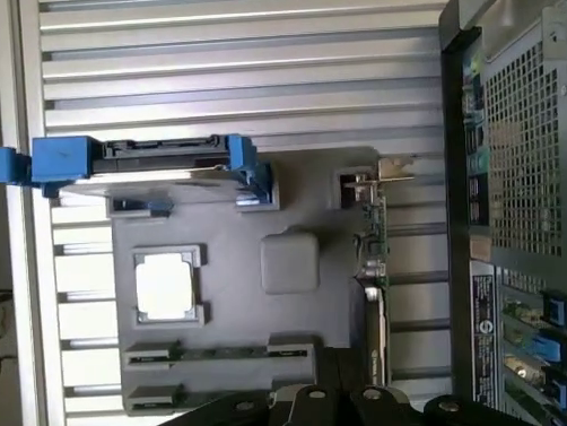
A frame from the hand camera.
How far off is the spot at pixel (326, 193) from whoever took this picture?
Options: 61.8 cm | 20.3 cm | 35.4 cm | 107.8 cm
35.4 cm
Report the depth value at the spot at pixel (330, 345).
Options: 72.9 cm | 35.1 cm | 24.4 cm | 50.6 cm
35.1 cm
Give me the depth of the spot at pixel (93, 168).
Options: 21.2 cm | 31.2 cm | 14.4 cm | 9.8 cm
21.2 cm
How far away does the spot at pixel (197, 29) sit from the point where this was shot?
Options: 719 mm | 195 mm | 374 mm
374 mm
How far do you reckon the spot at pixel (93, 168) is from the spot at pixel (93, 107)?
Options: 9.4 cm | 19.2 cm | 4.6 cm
19.2 cm
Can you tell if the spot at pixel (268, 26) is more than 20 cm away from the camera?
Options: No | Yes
Yes
